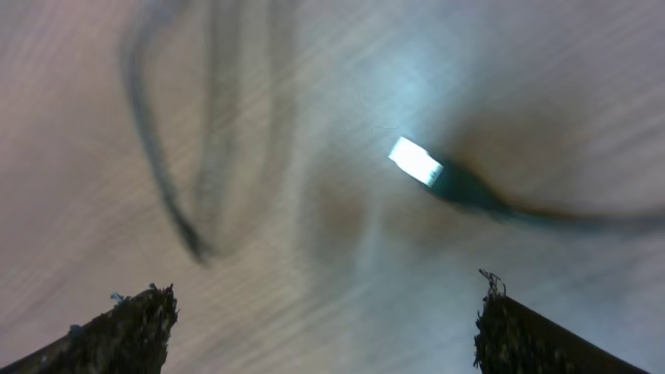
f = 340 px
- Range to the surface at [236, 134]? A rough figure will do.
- 7 inches.
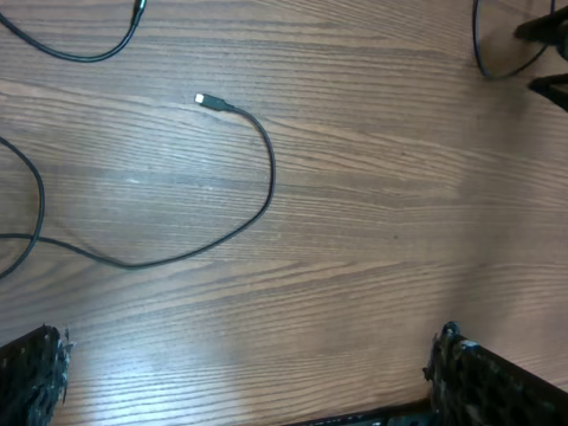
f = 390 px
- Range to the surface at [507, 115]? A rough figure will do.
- 23 inches.
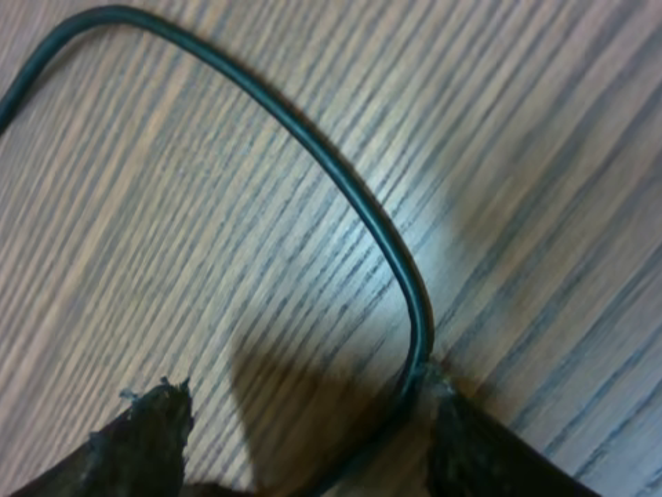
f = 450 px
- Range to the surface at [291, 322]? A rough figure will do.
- 4 inches.
